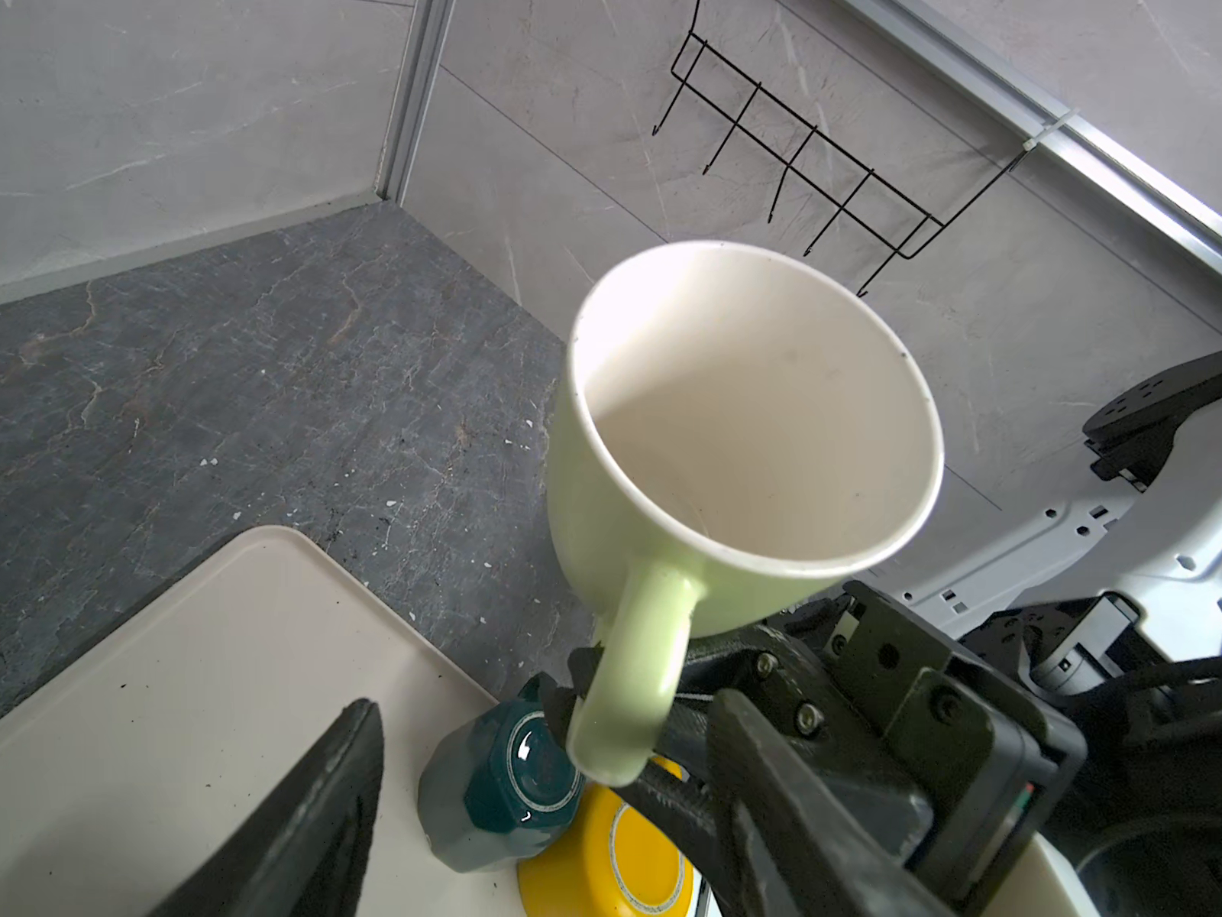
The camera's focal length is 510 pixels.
### Suppose the beige tray near (71, 816) gets nudged to the left in the picture; would it end up more centred?
no

### If the light green mug gets picked up only if it is not farther from the camera than the handle, does the light green mug get picked up?
no

### If pixels are streamed from the bottom row upward, does the handle arrive after the light green mug?
no

### Turn the image a quarter turn counterclockwise. Which of the handle or the light green mug would then be further left?
the light green mug

### Assuming identical actual sizes, which would cover fewer pixels: the handle or the light green mug?
the light green mug

